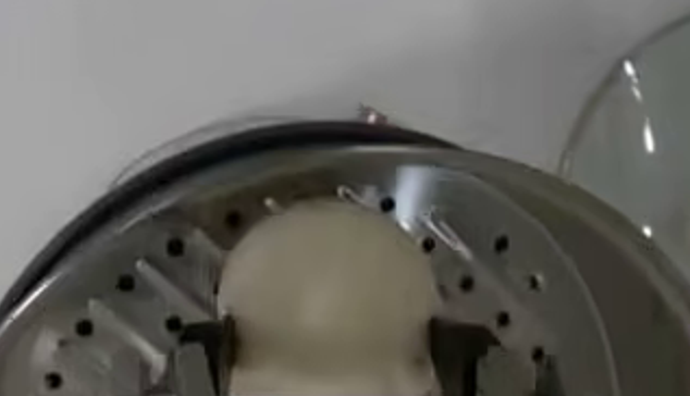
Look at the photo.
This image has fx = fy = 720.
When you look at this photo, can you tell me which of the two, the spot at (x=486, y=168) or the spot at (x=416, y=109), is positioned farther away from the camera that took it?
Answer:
the spot at (x=416, y=109)
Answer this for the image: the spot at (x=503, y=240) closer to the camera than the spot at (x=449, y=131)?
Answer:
yes
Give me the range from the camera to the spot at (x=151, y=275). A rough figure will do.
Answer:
0.27 m
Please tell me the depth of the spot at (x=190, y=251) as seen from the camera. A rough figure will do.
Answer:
0.27 m
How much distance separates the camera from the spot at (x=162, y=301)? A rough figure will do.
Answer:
0.27 m
